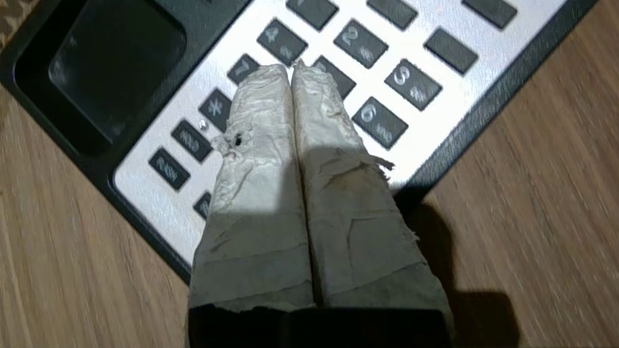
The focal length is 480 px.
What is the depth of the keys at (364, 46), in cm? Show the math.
Real size ~ 1.5 cm
Opposite edges: (342, 30), (379, 57)
Size in pixels = sqrt((379 - 342)**2 + (57 - 30)**2) = 46 px
Depth = focal length * real size / size in pixels = 480 * 1.5 / 46 = 15.7 cm
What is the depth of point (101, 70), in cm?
18.9
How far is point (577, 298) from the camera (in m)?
0.167
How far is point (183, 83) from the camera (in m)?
0.170
